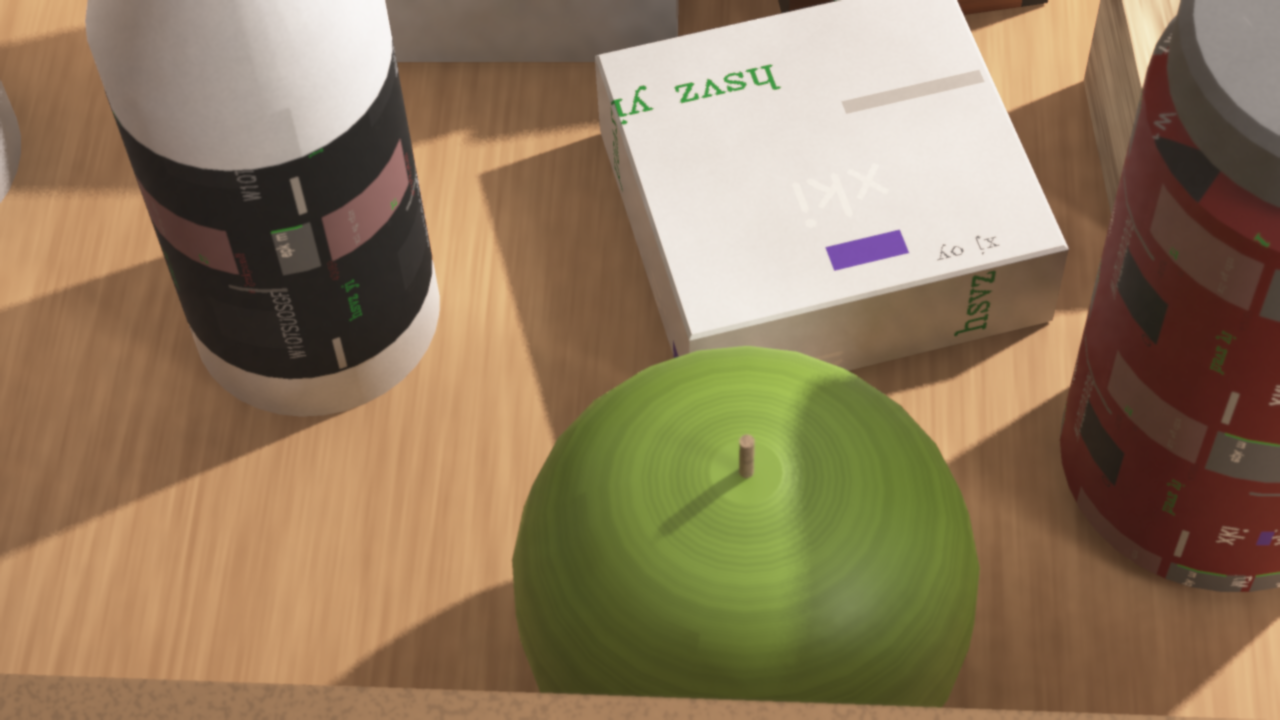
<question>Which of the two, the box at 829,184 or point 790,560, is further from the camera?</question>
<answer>The box at 829,184</answer>
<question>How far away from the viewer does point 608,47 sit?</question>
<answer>529 mm</answer>
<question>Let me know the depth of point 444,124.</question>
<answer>526 mm</answer>
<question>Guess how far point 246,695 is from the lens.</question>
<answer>321 mm</answer>
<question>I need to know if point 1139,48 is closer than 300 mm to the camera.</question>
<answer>No</answer>
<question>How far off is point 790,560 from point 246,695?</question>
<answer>100 mm</answer>
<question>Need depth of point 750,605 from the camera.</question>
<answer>378 mm</answer>
